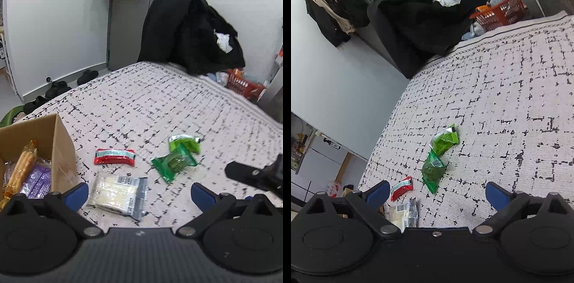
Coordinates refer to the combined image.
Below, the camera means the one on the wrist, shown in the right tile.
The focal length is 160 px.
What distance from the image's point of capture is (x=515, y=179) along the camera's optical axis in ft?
0.564

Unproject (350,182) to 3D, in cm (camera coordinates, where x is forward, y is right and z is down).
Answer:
(196.1, -111.5, 54.9)

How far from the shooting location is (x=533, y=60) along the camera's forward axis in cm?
22.9

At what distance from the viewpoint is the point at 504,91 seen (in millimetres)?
257

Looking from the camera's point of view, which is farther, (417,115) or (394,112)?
(394,112)

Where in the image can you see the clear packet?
[403, 213]

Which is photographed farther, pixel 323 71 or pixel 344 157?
pixel 344 157

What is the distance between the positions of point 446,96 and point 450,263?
378mm

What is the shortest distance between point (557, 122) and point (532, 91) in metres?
0.072

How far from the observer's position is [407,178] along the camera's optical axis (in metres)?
0.338

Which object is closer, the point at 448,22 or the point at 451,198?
the point at 451,198

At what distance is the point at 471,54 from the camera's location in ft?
1.296

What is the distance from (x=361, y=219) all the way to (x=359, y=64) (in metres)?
1.634

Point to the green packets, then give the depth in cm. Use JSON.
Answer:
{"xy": [435, 170], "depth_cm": 26.0}

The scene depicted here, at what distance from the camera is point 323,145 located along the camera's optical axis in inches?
86.55

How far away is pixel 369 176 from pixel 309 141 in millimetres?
2340

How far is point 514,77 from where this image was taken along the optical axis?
25.1 centimetres

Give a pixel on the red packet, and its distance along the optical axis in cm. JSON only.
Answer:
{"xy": [402, 188], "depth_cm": 32.3}

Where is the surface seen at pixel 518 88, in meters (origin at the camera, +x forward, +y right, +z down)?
(0.232, 0.142, -0.088)

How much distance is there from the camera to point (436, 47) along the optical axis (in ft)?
1.590
